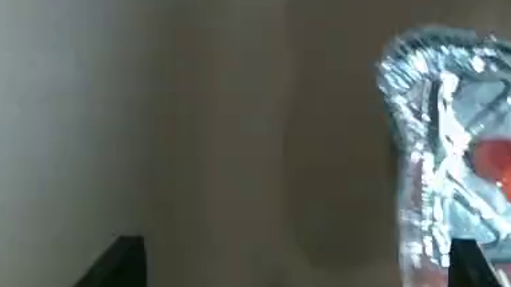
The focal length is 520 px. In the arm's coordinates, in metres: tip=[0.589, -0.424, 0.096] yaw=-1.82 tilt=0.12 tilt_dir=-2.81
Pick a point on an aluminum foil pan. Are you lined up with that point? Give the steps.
Aluminum foil pan: pixel (456, 87)
Spot straight below the gripper: (300, 136)
Offset right in the image ≈ 0.073 m
Offset up in the image ≈ 0.025 m
Image right, in the arm's axes = (cos(yaw), sin(yaw)) = (cos(-1.82), sin(-1.82)) = (-0.247, -0.969)
Image up, in the arm's axes = (-sin(yaw), cos(yaw)) = (0.969, -0.247)
Move = offset right · image right + offset up · image up = 0.073 · (-0.247, -0.969) + 0.025 · (0.969, -0.247) = (0.006, -0.077) m
Goal = tip + move = (0.589, -0.424) + (0.006, -0.077) = (0.595, -0.501) m
Length of the move = √(0.006² + (-0.077)²) = 0.077 m
Lined up (within 0.02 m)? 0.077 ≥ 0.02, so no
